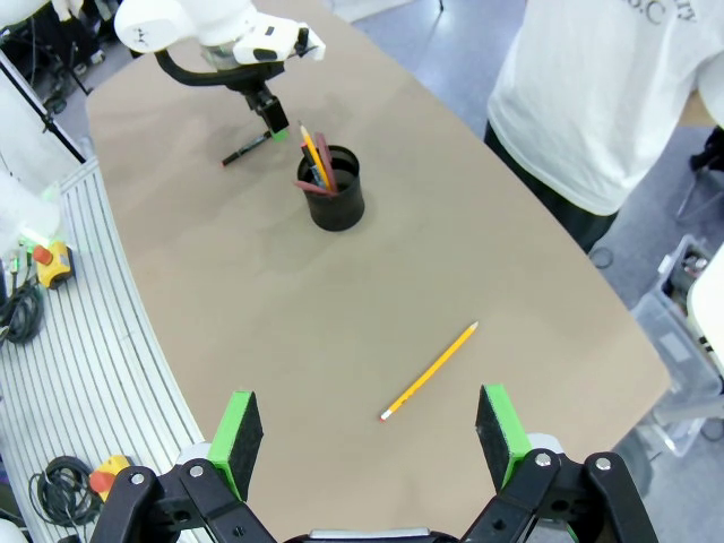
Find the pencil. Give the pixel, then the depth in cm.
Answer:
(430, 369), 51.3 cm

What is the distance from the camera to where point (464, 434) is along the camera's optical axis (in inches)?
19.21

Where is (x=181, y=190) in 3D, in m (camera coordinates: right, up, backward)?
(-0.311, 0.157, -0.648)

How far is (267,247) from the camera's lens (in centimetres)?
59.7

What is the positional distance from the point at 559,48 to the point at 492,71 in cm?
167.9

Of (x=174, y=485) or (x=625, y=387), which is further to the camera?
(x=625, y=387)

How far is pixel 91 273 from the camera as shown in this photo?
764mm

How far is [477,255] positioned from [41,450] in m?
0.95

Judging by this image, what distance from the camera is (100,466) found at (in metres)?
0.63

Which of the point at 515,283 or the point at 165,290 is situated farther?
the point at 165,290

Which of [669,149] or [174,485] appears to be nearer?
[174,485]

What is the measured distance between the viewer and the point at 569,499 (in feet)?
0.27

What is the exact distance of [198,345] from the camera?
0.55 metres

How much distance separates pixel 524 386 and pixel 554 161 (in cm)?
41.5

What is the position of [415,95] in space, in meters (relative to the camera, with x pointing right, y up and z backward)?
(0.095, 0.333, -0.679)

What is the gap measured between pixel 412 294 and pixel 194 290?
322 millimetres

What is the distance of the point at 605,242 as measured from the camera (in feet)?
5.00

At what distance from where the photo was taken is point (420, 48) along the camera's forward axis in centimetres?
202.8
